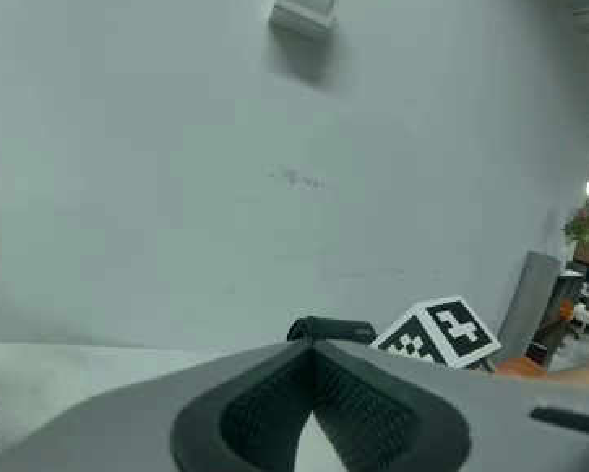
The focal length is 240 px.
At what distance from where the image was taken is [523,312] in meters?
0.700

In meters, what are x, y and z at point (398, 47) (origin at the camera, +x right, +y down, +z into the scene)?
(0.189, -0.353, 0.361)

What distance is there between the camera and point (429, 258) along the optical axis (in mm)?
508

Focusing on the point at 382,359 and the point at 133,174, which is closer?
the point at 382,359

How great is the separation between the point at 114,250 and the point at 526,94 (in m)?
1.128

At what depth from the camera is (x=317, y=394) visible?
0.100 meters

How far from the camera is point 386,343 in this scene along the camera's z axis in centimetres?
20.3

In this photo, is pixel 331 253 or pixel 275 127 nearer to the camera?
pixel 275 127

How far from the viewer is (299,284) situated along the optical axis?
41.8cm

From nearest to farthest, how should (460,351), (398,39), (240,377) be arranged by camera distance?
(240,377), (460,351), (398,39)

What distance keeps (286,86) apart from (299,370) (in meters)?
0.364

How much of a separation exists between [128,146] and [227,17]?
0.233 metres

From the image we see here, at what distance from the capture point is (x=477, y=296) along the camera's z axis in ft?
2.071

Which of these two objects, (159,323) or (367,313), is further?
(367,313)

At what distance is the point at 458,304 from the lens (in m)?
0.198

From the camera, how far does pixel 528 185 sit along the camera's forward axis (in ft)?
2.002

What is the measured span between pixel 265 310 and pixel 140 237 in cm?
22.8

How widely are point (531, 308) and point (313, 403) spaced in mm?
1072

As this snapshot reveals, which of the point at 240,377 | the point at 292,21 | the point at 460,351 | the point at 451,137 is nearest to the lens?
the point at 240,377

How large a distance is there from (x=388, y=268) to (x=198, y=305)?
361 mm

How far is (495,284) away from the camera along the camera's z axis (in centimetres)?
65.9

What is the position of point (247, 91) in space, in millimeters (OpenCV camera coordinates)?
(-70, -206, 316)

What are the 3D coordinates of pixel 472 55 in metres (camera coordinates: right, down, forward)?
(0.427, -0.437, 0.418)
